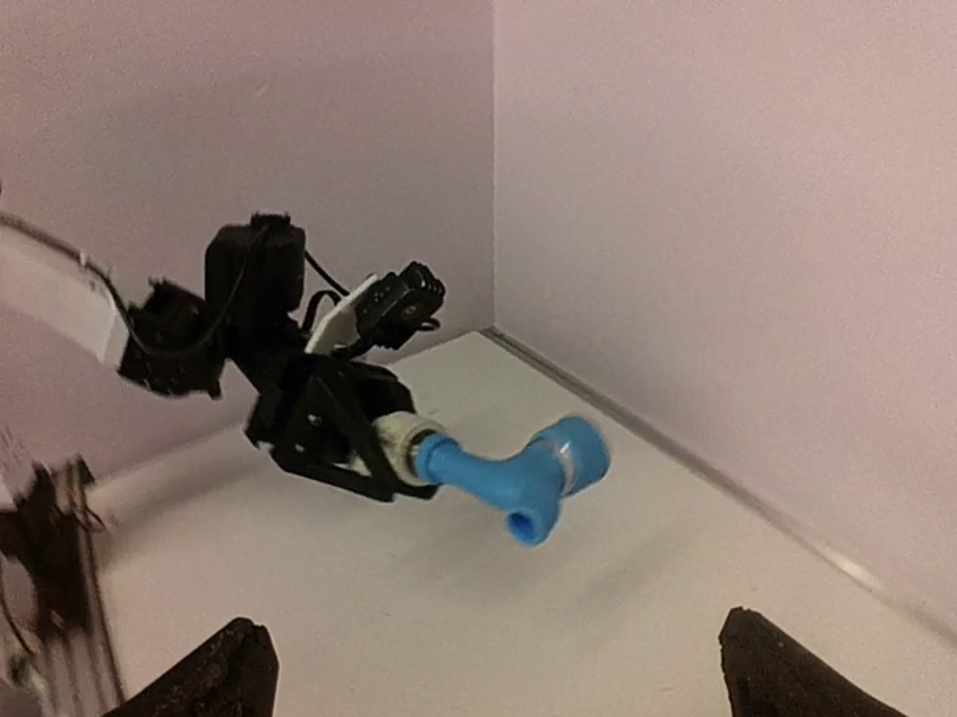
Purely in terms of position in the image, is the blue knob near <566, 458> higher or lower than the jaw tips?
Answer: higher
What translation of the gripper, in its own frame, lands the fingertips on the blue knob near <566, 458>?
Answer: right: 0.033 m; down: 0.062 m; forward: 0.154 m
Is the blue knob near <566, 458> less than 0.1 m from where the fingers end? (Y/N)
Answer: N
